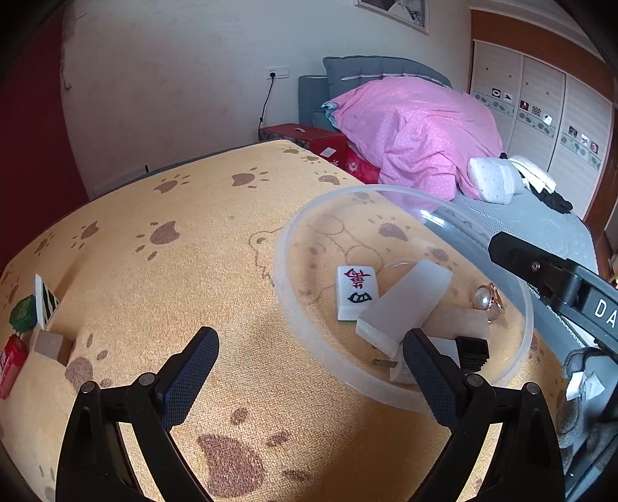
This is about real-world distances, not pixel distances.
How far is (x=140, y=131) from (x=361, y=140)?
4.217 feet

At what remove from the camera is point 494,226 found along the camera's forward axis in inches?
31.90

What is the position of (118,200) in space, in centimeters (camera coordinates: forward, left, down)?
(29.4, 32.0, -10.4)

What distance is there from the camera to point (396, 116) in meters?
0.925

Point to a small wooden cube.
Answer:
(48, 344)

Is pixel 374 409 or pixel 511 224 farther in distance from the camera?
pixel 511 224

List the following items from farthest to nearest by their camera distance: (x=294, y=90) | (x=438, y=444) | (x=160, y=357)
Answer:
(x=294, y=90) → (x=160, y=357) → (x=438, y=444)

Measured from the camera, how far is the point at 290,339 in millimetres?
155

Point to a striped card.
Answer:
(44, 299)

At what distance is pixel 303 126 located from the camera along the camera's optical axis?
136.1 centimetres

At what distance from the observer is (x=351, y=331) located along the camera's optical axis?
0.530 feet

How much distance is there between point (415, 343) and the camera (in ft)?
0.312

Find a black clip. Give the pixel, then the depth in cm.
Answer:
(472, 350), 12.2 cm

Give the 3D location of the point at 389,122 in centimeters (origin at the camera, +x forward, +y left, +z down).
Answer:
(97.2, -38.9, -68.6)

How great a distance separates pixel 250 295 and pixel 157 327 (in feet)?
0.266

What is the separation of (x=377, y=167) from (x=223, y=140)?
96.4 cm

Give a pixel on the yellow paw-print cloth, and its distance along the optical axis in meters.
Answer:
(174, 251), 0.211 meters

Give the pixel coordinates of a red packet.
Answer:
[12,365]

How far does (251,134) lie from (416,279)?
156.8 centimetres

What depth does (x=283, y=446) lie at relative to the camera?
10.5cm

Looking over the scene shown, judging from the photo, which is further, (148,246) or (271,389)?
(148,246)

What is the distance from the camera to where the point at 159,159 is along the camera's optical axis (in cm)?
114.6

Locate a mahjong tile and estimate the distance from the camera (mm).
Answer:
(356, 290), 161 mm
